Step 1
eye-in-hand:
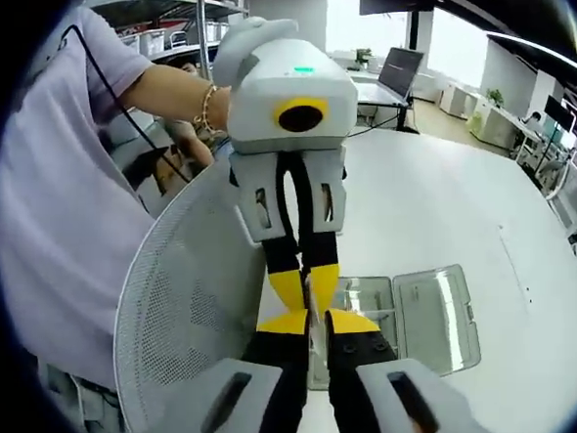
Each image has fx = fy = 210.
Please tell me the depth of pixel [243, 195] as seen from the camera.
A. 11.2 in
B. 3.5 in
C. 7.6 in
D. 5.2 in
D
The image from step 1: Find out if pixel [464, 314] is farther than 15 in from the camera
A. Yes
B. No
B
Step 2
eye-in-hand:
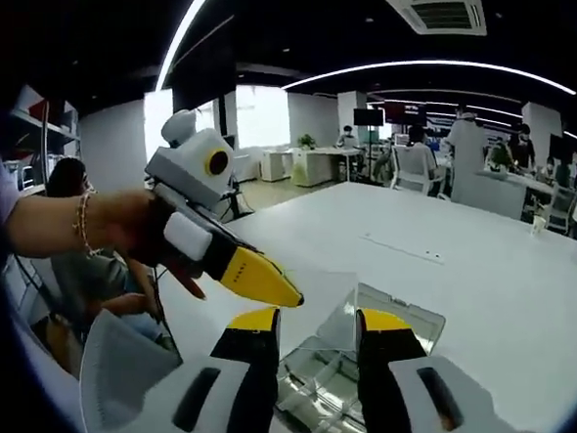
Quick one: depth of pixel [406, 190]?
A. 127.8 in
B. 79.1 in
B
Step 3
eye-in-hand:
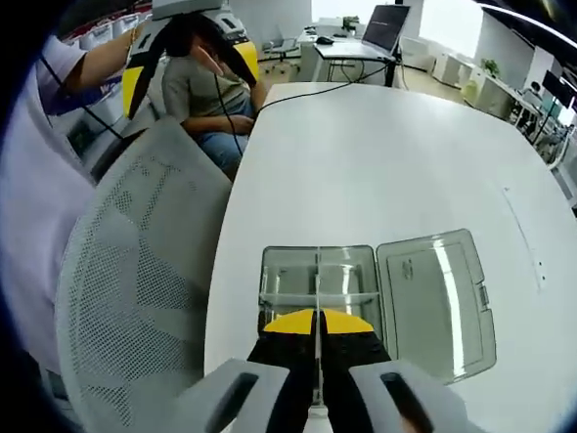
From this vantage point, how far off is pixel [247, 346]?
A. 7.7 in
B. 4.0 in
A
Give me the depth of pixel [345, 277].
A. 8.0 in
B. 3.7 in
A
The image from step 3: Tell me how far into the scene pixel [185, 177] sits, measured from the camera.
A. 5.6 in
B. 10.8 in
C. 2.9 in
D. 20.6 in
B
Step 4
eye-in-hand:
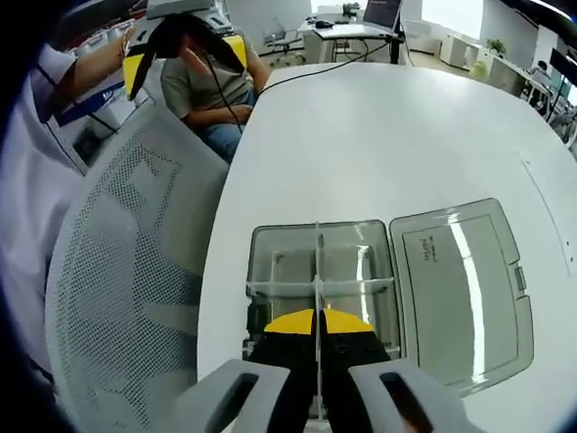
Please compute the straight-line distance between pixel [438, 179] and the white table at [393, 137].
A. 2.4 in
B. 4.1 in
B
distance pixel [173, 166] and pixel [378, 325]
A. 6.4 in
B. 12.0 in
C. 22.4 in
B
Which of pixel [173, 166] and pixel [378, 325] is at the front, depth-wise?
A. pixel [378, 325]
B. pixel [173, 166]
A
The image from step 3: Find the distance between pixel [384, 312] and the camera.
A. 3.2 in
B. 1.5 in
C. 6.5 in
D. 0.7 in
C
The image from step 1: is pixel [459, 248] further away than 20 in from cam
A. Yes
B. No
B
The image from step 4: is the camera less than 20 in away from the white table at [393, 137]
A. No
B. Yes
B
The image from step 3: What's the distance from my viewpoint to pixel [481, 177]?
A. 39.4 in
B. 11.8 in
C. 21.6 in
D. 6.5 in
B
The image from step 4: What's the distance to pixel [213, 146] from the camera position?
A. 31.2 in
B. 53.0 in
A
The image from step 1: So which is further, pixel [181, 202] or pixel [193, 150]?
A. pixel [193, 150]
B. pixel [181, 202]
A
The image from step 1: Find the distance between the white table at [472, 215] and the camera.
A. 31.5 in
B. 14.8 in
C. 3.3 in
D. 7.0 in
B
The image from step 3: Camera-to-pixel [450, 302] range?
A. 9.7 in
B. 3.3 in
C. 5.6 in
C
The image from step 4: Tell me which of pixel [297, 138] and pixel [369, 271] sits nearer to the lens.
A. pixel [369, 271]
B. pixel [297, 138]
A
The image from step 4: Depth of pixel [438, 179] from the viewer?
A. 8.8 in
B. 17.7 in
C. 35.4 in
A
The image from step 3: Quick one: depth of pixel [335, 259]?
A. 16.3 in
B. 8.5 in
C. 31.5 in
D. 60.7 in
B
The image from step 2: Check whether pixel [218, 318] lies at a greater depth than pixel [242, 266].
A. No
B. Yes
B
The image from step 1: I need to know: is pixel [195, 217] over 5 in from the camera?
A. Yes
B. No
A
